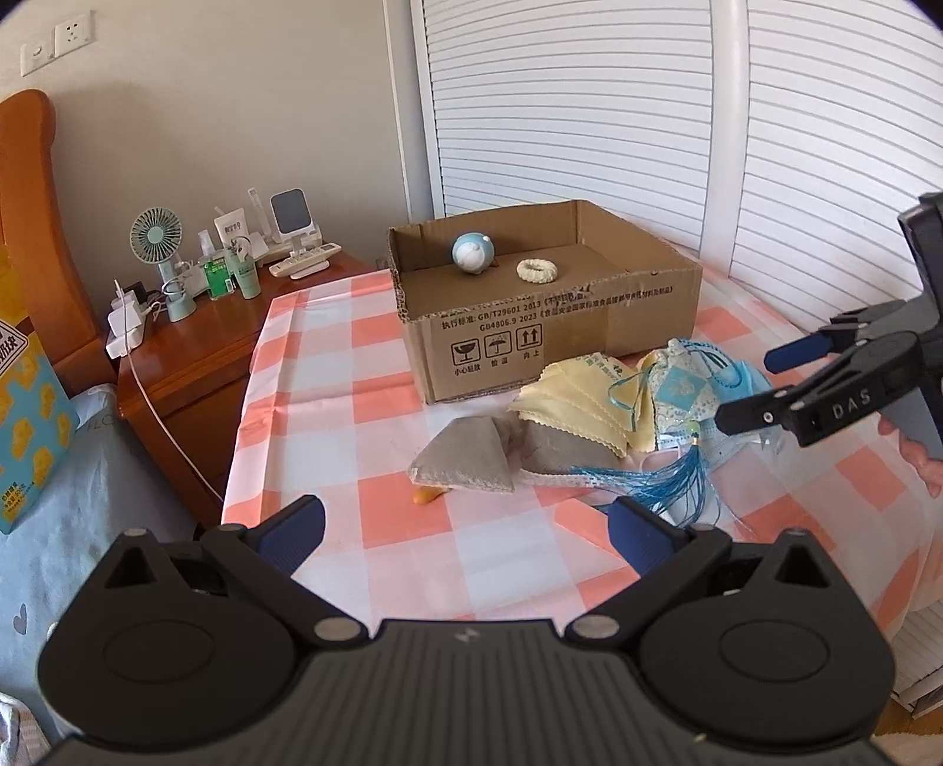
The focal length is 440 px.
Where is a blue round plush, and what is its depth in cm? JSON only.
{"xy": [472, 251], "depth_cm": 45.4}
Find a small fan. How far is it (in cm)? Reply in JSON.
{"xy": [155, 232], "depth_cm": 57.5}
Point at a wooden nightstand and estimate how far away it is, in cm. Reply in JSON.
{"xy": [191, 365], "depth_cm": 53.0}
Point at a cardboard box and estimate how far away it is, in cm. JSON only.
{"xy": [623, 293], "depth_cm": 31.2}
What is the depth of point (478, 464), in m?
0.249
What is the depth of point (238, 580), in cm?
6.7
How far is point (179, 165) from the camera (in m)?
0.668
